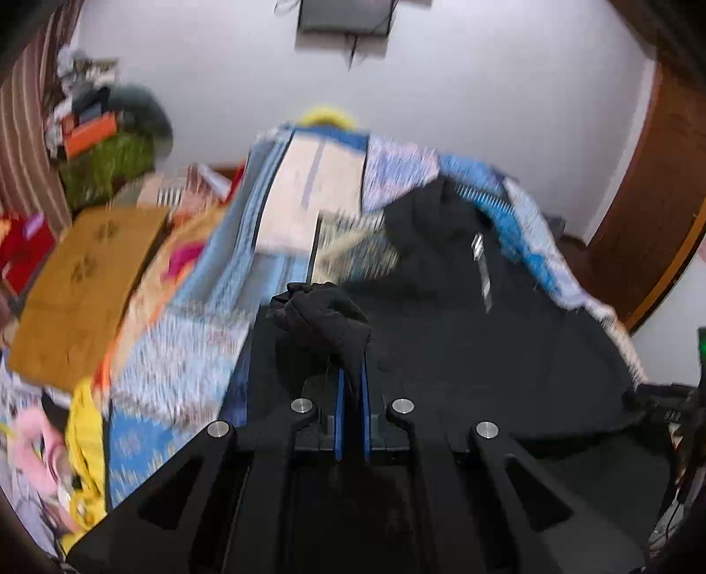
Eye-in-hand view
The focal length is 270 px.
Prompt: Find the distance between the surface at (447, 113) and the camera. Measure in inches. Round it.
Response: ~43 in

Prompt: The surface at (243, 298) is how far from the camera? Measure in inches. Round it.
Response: ~13 in

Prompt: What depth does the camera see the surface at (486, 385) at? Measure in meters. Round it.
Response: ~0.22 m

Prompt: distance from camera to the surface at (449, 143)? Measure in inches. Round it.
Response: ~47 in

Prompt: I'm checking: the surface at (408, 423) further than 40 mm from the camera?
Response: Yes

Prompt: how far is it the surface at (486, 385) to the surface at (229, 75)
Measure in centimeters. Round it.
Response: ~144 cm

